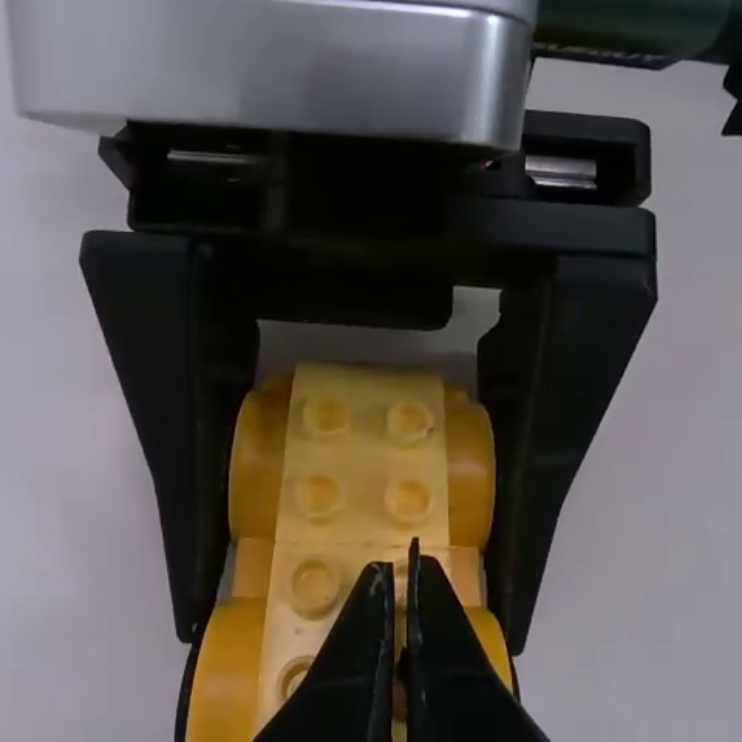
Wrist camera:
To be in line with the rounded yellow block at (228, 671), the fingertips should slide 0.027 metres left.
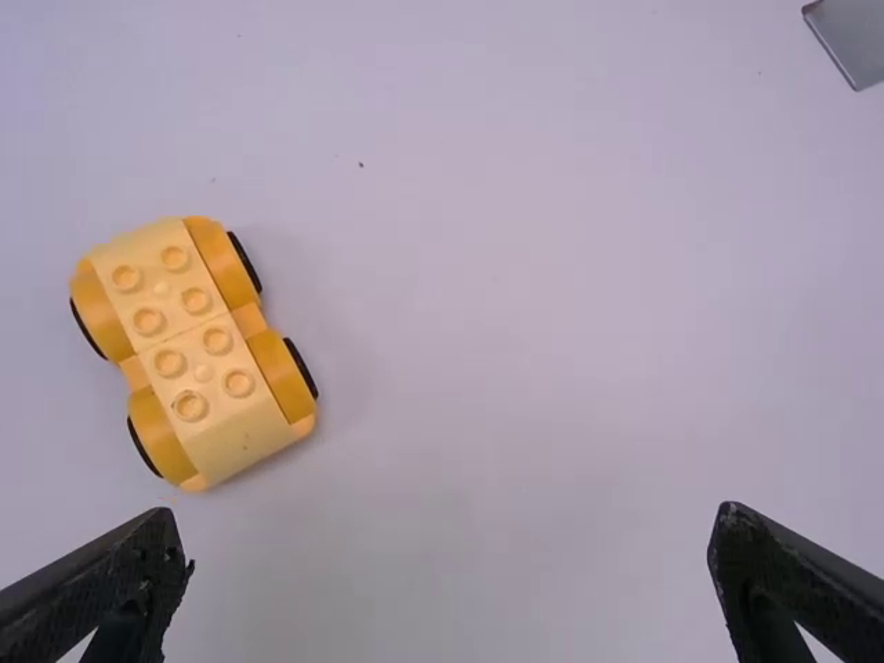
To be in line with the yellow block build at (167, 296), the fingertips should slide 0.092 metres left.
